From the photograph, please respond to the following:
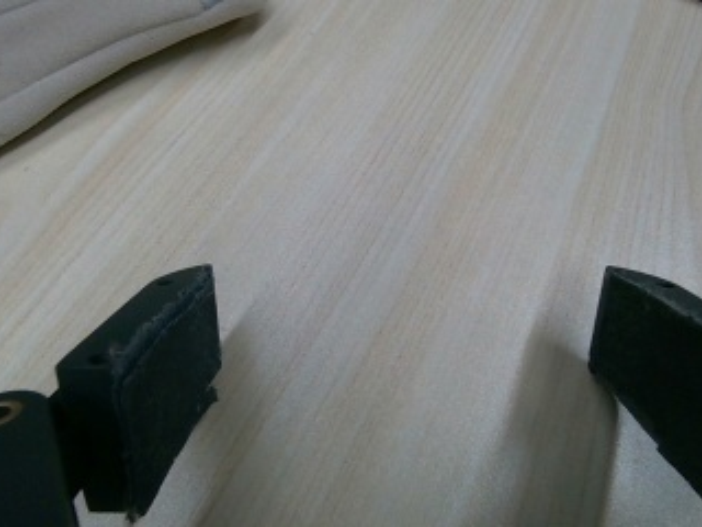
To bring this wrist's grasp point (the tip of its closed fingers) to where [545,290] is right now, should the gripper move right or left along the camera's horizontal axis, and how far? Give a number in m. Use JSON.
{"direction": "right", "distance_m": 0.033}

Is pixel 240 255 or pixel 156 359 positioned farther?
pixel 240 255

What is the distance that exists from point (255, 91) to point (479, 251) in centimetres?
8.2

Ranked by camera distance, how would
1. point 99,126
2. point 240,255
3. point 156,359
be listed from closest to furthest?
point 156,359, point 240,255, point 99,126

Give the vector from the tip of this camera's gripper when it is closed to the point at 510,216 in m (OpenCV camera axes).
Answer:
(0.028, -0.020, 0.007)

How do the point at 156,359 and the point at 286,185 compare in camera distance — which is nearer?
the point at 156,359

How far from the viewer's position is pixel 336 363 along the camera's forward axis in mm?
104

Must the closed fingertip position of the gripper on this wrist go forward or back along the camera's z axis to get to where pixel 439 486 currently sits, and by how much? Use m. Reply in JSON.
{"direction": "back", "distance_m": 0.021}

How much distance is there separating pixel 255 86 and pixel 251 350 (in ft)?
0.27

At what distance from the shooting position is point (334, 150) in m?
0.13

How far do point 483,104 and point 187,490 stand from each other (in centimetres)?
12.4

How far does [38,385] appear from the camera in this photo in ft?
0.34

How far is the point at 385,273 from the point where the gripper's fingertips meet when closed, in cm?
0.7

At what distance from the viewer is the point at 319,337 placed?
10.7 centimetres

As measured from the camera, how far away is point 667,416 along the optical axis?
0.237ft

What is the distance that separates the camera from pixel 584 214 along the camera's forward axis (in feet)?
0.39

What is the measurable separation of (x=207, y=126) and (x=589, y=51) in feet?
0.40

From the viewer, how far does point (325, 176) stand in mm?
127

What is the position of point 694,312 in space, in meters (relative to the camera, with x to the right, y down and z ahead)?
(0.050, 0.007, 0.068)

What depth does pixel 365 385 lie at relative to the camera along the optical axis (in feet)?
0.33

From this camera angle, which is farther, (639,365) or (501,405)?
(501,405)

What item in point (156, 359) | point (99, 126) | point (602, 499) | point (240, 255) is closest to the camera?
point (156, 359)

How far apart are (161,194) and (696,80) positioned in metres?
0.16

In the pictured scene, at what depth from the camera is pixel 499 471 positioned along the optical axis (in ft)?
0.30

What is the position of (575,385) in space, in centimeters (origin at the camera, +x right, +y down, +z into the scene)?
(4.8, 2.6, 10.0)

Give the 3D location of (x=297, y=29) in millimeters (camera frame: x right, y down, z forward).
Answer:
(-18, -77, 156)
